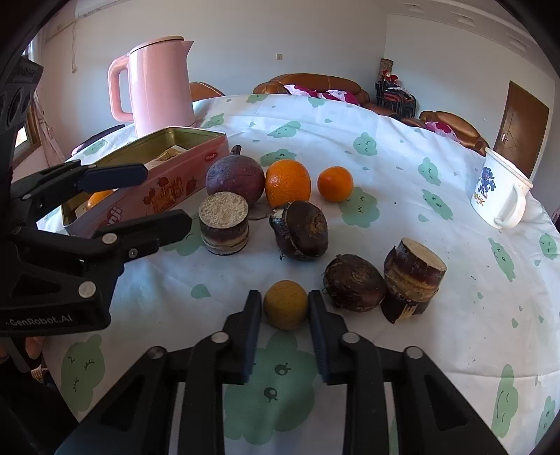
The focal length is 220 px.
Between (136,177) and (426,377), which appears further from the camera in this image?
(136,177)

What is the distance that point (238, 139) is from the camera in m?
0.328

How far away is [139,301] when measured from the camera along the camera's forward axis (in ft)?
0.390

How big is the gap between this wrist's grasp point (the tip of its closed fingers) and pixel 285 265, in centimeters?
2.7

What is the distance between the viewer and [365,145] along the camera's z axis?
0.326 metres

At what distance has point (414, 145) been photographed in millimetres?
299

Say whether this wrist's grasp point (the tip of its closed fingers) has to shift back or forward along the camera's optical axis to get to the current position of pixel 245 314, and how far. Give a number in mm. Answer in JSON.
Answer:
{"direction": "back", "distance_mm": 35}

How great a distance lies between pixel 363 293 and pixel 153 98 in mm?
458

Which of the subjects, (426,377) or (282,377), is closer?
(426,377)

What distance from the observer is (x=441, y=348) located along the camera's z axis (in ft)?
0.325

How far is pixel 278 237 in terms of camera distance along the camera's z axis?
14.0cm

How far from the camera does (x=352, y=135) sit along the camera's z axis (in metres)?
0.335

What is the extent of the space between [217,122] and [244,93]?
239.9 centimetres

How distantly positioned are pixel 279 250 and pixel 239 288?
4.2 centimetres

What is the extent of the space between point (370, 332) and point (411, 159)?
12.58 inches

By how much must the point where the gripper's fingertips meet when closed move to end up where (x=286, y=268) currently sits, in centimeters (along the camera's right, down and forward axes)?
(0.2, -1.8, 1.7)

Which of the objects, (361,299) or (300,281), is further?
(300,281)

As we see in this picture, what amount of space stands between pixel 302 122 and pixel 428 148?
9.34 inches

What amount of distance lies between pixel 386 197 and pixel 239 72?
8.939 feet

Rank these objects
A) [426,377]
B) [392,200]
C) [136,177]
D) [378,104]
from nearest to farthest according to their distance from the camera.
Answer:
[426,377] < [136,177] < [392,200] < [378,104]

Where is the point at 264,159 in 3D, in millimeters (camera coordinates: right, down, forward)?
(-24, -106, 265)

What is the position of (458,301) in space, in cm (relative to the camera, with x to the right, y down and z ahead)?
(14.0, 4.8, 12.3)

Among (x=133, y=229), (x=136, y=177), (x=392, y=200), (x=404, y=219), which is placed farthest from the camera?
(x=392, y=200)

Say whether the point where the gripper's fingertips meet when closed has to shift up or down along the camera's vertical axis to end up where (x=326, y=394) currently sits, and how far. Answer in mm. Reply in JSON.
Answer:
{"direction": "down", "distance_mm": 42}

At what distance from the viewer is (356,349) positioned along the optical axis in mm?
69

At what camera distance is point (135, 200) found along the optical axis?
0.505ft

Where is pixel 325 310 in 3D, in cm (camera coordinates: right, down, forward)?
(2.1, 3.3, 9.9)
